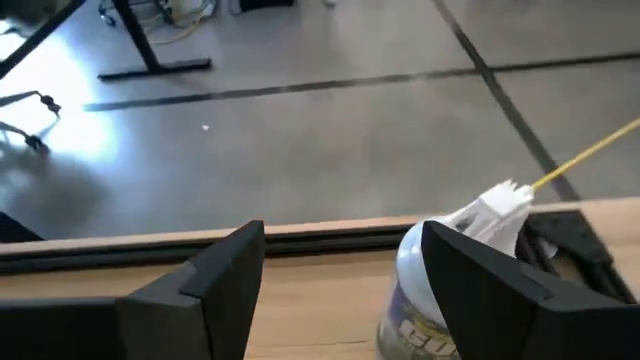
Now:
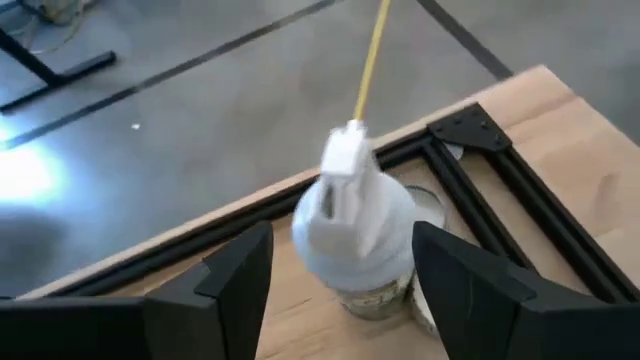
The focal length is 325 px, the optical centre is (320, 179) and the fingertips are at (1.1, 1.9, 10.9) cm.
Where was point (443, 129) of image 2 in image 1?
[539, 224]
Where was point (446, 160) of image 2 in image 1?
[537, 253]
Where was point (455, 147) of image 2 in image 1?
[549, 245]
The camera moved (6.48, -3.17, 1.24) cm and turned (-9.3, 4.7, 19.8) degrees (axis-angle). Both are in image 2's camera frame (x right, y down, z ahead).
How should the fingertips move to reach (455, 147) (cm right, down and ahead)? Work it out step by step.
In image 1: (549, 245)
Lens distortion: small
Without the rotation = (549, 245) rotated by (9.3, -4.7, -19.8) degrees = (511, 118)
Disparity in x = 511 - 455 = 56 px
Pixels from centre = 511 - 320 = 191 px
Depth = (focal length * move right - pixels from centre * move ahead) / disparity = (325 * 6.48 - 191 * 1.24) / 56 = (2106 - 236.84) / 56 = 1869.16 / 56 = 33.4 cm
Right of the camera = (x - centre x) * depth / focal length = (455 - 320) * 33.4 / 325 = 13.9 cm
Down from the camera = (y - centre y) * depth / focal length = (147 - 179) * 33.4 / 325 = -3.3 cm
Offset = (right, down, depth) - fingertips = (13.9, -3.3, 33.4) - (1.1, 1.9, 10.9) = (12.8, -5.2, 22.5) cm
Would closing now pinch that exact spot? no
